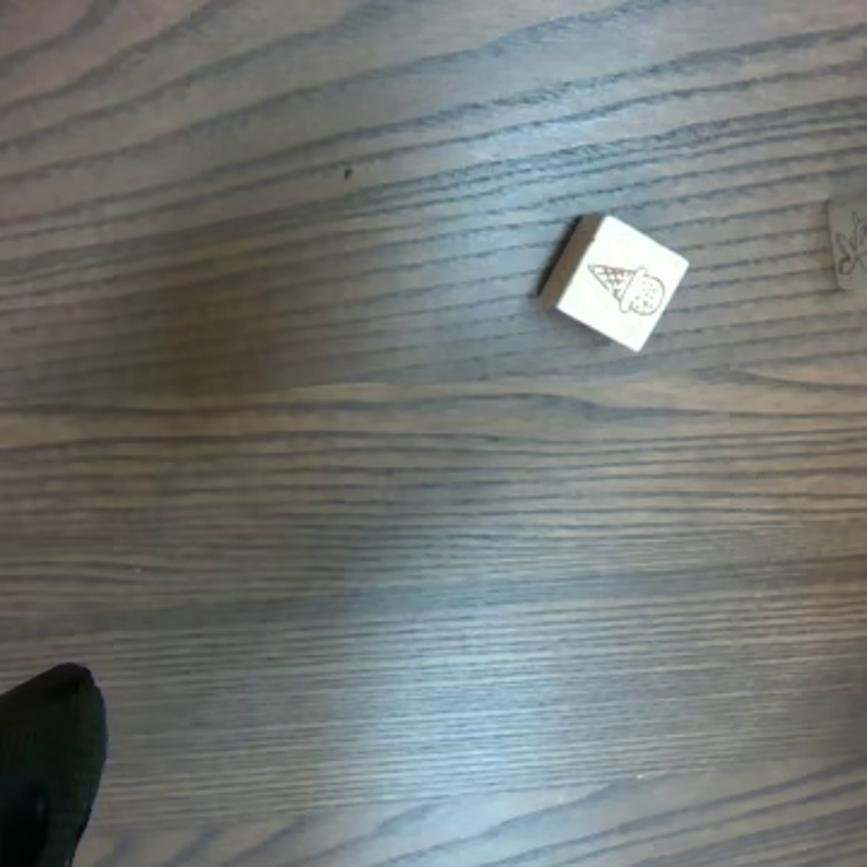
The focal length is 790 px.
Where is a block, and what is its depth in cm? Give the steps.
Position in the image: (620, 273)
Edge pixels: (587, 326), (639, 234)
Span in the image = √((639 − 587)² + (326 − 234)²) = 106 px
Physical span ≈ 3.0 cm
Depth = focal length × physical span / span in the image = 790 × 3.0 / 106 = 22.4 cm
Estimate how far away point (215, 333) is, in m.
0.245
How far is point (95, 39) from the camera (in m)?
0.221
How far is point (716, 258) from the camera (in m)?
0.260
